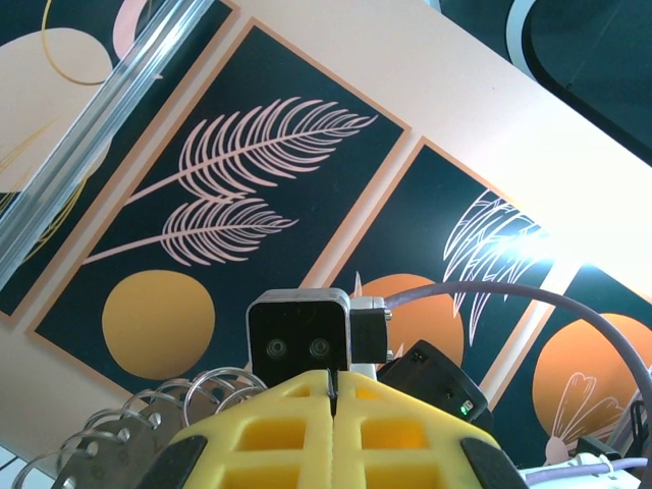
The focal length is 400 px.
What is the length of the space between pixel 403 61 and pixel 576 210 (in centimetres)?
39.7

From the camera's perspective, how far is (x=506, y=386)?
68.9 centimetres

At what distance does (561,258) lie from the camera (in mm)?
698

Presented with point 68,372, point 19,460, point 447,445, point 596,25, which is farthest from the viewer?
point 596,25

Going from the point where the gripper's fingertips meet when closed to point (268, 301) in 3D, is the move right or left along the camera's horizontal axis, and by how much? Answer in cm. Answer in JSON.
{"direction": "left", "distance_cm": 2.5}

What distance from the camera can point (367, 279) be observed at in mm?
675

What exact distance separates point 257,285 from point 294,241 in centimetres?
9.5

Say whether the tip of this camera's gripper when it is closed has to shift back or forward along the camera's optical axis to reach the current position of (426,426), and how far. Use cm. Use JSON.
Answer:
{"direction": "back", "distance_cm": 2.6}

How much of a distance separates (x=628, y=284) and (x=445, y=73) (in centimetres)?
49.1

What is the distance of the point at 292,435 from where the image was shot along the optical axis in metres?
0.073

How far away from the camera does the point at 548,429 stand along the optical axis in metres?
0.693

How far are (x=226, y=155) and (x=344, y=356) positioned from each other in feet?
1.830

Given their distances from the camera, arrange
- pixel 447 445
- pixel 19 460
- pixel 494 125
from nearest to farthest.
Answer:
pixel 447 445 < pixel 19 460 < pixel 494 125

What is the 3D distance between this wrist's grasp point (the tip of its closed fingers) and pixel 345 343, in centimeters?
7.5

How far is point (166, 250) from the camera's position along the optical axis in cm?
65.3

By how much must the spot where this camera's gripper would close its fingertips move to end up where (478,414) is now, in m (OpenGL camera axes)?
(0.088, -0.063, -0.139)

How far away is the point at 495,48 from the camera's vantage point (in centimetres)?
206.2

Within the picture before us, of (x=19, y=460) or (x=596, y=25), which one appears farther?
(x=596, y=25)

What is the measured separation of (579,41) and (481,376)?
218.5cm

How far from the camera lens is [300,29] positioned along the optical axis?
67.5cm

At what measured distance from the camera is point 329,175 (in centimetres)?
67.3

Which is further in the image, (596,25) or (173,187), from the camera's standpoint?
(596,25)

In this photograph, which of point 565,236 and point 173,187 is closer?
point 173,187

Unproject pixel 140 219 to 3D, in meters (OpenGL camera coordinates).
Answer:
(-0.298, 0.044, -0.651)

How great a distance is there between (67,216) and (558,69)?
235.2 centimetres

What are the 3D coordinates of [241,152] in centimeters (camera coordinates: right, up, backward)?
(-13.5, 15.6, -66.4)

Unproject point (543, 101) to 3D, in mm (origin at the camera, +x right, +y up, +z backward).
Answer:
(386, 256, -702)
